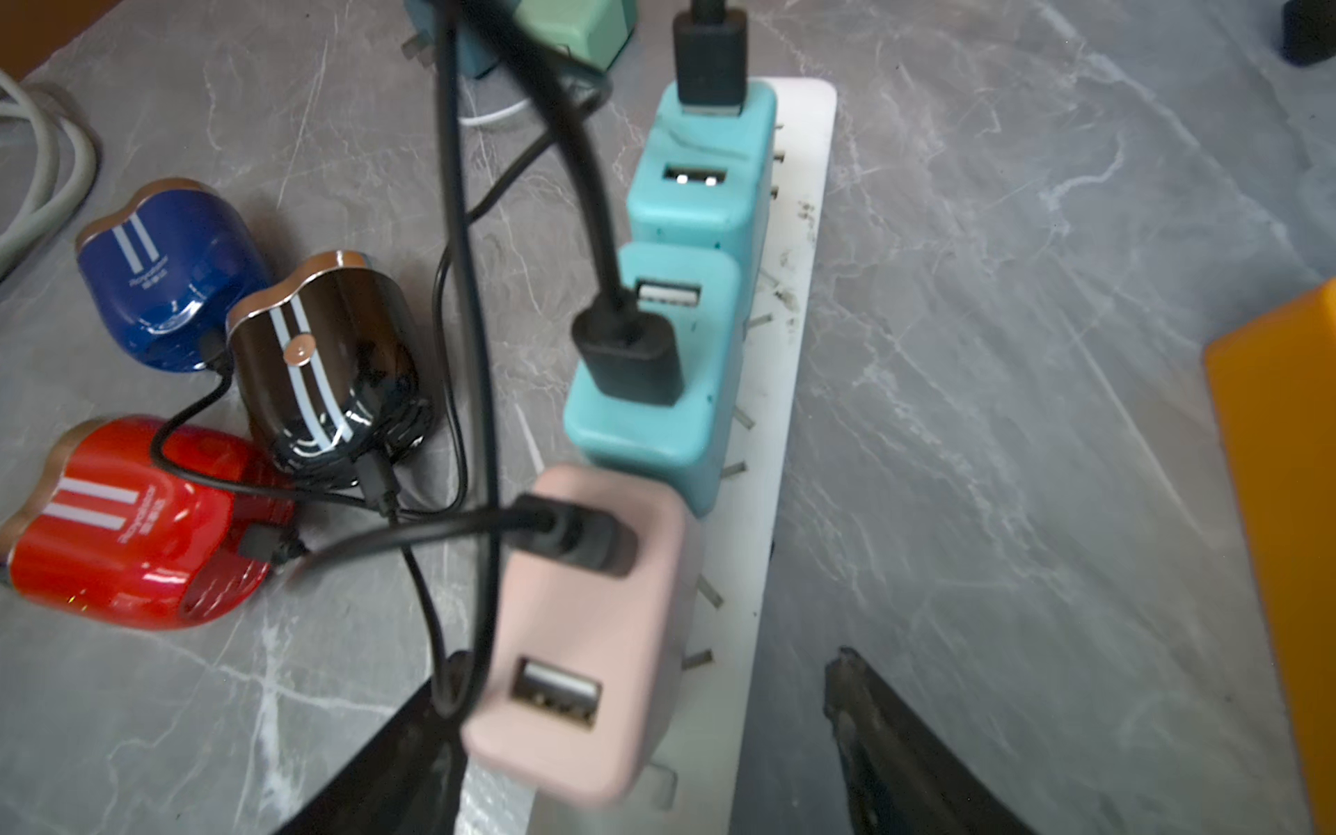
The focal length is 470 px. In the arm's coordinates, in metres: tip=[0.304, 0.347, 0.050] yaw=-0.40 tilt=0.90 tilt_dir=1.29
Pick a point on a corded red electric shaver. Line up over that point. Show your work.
Corded red electric shaver: pixel (137, 527)
Where the gripper would land: (656, 675)
Error right in the image ~ -0.146 m
Error up in the image ~ 0.032 m
Image right, in the arm's axes = (cos(yaw), sin(yaw)) = (cos(-0.40), sin(-0.40)) = (0.921, -0.389)
Image up, in the arm's axes = (-sin(yaw), cos(yaw)) = (0.389, 0.921)
Move = error right * image right + error up * image up = -0.146 * (0.921, -0.389) + 0.032 * (0.389, 0.921) = (-0.122, 0.086) m
Target = tip + move = (0.304, 0.347) + (-0.122, 0.086) = (0.182, 0.433) m
Length of the move = sqrt((-0.122)**2 + 0.086**2) = 0.149 m
Lined up before the move (within 0.02 m)? 0.149 >= 0.02, so no
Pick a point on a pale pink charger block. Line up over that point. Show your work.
Pale pink charger block: pixel (586, 627)
Where the gripper would land: (656, 675)
Error right in the image ~ -0.004 m
Error up in the image ~ 0.008 m
Image right, in the arm's axes = (cos(yaw), sin(yaw)) = (cos(-0.40), sin(-0.40)) = (0.921, -0.389)
Image up, in the arm's axes = (-sin(yaw), cos(yaw)) = (0.389, 0.921)
Move = error right * image right + error up * image up = -0.004 * (0.921, -0.389) + 0.008 * (0.389, 0.921) = (-0.001, 0.009) m
Target = tip + move = (0.304, 0.347) + (-0.001, 0.009) = (0.303, 0.356) m
Length of the move = sqrt((-0.001)**2 + 0.009**2) = 0.009 m
Lined up before the move (within 0.02 m)? 0.009 < 0.02, so yes
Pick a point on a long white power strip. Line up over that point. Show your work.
Long white power strip: pixel (788, 304)
Where the gripper would land: (656, 675)
Error right in the image ~ 0.036 m
Error up in the image ~ 0.086 m
Image right, in the arm's axes = (cos(yaw), sin(yaw)) = (cos(-0.40), sin(-0.40)) = (0.921, -0.389)
Image up, in the arm's axes = (-sin(yaw), cos(yaw)) = (0.389, 0.921)
Move = error right * image right + error up * image up = 0.036 * (0.921, -0.389) + 0.086 * (0.389, 0.921) = (0.067, 0.065) m
Target = tip + move = (0.304, 0.347) + (0.067, 0.065) = (0.371, 0.412) m
Length of the move = sqrt(0.067**2 + 0.065**2) = 0.093 m
Lined up before the move (within 0.02 m)? 0.093 >= 0.02, so no
